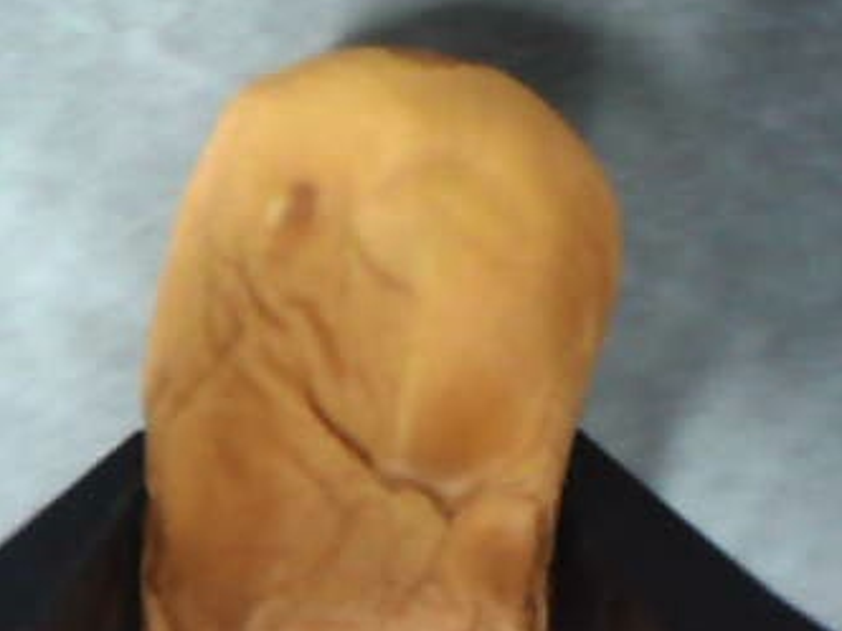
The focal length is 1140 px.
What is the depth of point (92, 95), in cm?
15.2
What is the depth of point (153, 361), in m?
0.107
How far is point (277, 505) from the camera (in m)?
0.101
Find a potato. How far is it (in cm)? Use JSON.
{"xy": [379, 424], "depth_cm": 9.9}
